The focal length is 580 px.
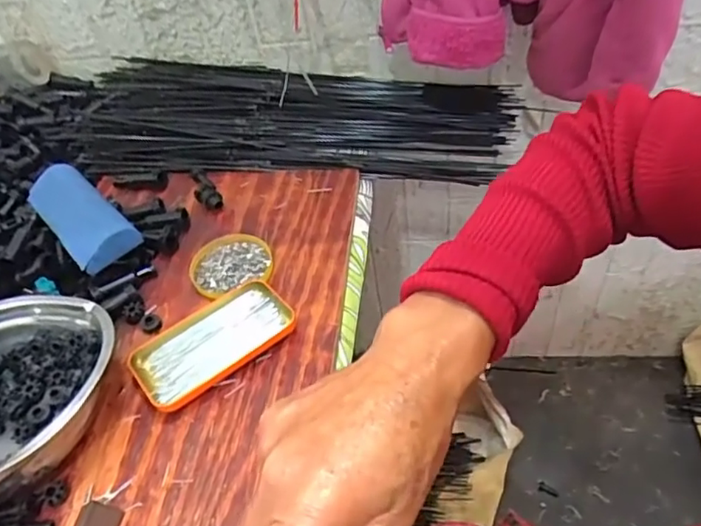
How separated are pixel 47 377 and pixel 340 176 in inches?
15.11

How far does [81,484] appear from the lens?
1.565 feet

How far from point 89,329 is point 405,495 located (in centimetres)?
40.2

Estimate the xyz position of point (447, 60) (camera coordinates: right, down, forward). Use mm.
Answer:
(108, -224, 639)

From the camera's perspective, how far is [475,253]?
295mm

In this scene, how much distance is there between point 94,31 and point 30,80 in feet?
0.384

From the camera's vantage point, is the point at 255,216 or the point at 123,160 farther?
the point at 123,160

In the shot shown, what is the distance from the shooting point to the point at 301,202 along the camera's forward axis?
2.300 feet

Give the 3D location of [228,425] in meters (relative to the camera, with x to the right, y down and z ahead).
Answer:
(-0.103, 0.138, 0.499)

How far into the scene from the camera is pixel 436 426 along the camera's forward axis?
25.9cm

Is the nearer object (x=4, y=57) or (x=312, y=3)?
(x=312, y=3)

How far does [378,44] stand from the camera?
0.856m

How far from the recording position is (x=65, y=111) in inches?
33.84

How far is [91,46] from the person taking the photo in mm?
903

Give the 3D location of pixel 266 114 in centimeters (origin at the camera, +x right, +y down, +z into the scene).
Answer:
(-11.5, -20.4, 80.7)

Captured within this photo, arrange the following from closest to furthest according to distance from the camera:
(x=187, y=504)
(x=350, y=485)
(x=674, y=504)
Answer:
(x=350, y=485) < (x=187, y=504) < (x=674, y=504)

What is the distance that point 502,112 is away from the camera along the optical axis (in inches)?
31.53

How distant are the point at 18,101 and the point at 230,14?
0.329m

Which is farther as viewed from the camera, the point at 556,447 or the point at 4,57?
the point at 556,447

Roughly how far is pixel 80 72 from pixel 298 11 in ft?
1.246

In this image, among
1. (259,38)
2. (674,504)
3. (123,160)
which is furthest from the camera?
(674,504)

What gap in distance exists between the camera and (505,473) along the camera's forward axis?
1.187m

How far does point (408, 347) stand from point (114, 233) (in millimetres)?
411
